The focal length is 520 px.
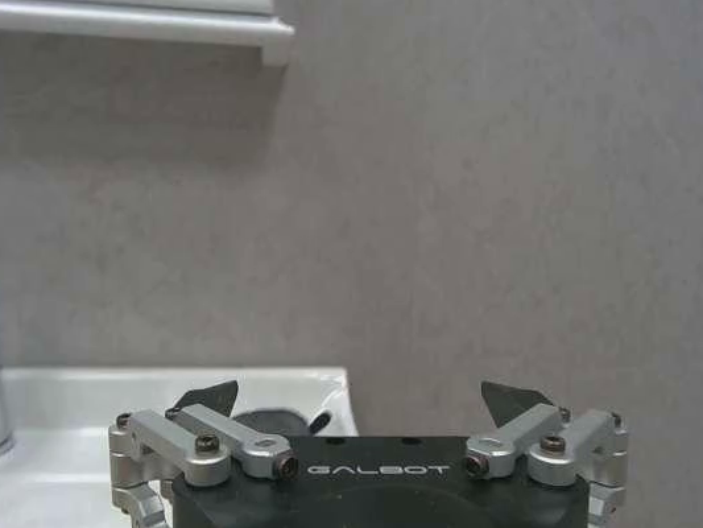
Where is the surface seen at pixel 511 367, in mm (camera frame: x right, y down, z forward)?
(209, 137, 681)

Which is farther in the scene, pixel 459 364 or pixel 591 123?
pixel 459 364

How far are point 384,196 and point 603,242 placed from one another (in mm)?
281

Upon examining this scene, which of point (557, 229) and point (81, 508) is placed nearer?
point (81, 508)

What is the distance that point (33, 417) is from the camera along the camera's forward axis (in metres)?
0.578

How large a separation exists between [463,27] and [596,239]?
0.301 metres

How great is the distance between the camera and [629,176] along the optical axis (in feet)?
2.075

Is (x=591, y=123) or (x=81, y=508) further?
(x=591, y=123)

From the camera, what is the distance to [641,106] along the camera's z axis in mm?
617

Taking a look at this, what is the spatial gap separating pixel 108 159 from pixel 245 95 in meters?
0.170

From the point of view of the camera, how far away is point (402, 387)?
2.247 feet

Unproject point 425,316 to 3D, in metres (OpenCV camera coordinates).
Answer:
(0.094, 0.067, 0.665)

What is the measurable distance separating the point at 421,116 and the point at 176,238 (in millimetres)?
316

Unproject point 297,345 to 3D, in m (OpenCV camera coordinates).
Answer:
(-0.069, 0.103, 0.649)

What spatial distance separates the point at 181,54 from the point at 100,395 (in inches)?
15.67

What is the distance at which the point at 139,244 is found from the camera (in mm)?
594

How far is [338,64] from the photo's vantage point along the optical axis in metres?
0.568

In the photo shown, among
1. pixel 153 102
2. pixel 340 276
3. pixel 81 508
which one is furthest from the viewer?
pixel 340 276

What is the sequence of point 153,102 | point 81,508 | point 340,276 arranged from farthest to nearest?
point 340,276 > point 153,102 > point 81,508

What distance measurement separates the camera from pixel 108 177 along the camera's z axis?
0.575m

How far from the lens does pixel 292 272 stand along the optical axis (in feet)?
2.049

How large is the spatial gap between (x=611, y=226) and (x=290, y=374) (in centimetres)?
43.4

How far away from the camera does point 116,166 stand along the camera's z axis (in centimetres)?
57.3
